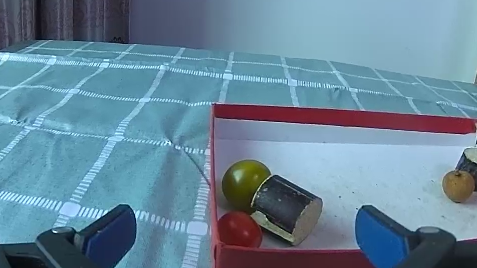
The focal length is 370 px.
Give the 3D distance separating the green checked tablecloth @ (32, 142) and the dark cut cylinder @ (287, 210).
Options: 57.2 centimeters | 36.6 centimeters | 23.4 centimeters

23.4 centimeters

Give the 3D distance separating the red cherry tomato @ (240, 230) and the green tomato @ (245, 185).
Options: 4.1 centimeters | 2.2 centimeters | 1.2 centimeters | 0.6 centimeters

4.1 centimeters

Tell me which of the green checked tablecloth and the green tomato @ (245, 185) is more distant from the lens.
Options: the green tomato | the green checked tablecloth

the green checked tablecloth

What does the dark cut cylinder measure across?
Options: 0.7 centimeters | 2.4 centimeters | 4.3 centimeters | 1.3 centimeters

4.3 centimeters

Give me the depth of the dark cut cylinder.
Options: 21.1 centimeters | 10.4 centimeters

21.1 centimeters

